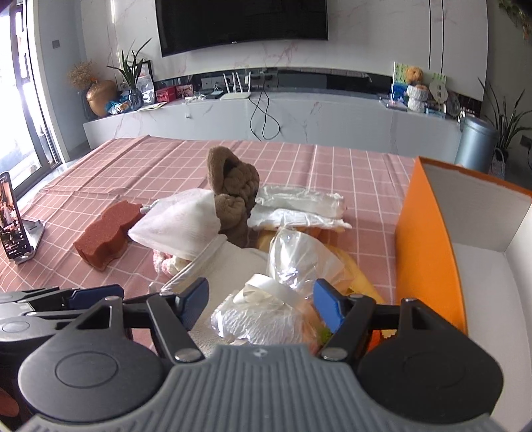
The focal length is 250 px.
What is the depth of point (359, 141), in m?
1.384
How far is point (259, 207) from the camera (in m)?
0.294
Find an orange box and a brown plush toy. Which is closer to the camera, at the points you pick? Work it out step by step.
Orange box: pixel (464, 228), depth ~ 26.0 cm
Brown plush toy: pixel (233, 179), depth ~ 31.3 cm
Compare the depths: 26.0 < 31.3
Closer to the camera: orange box
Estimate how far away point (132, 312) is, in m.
0.080
